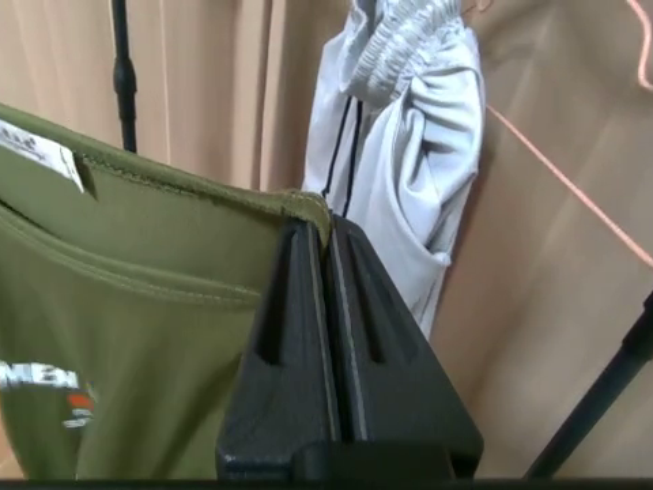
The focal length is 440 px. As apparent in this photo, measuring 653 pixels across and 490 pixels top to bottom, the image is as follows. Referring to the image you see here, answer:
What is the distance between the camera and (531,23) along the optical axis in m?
0.505

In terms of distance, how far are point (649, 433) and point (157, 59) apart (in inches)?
39.46

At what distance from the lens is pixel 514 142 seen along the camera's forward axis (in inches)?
22.42

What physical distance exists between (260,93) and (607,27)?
46.2cm

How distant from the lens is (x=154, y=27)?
75.2 centimetres

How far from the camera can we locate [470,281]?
2.265 ft

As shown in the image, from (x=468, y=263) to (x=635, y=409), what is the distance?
31.5 centimetres

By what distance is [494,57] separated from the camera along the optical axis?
535mm

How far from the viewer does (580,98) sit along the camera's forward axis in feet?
1.713

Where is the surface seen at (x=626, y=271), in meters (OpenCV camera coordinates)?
(0.375, 0.033, 0.585)

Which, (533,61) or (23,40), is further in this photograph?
(23,40)

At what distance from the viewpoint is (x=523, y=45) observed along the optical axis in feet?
1.700

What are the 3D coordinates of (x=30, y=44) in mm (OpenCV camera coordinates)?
(-622, -424, 870)

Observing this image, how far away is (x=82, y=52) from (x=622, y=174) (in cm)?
92.1

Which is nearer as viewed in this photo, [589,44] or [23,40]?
[589,44]

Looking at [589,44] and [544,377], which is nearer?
[589,44]

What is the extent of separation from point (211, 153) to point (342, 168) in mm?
283

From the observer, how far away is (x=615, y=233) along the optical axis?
0.571m

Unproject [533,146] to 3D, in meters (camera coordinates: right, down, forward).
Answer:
(0.252, -0.121, 0.562)

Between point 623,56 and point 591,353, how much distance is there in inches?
15.56

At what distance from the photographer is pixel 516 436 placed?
0.795 m
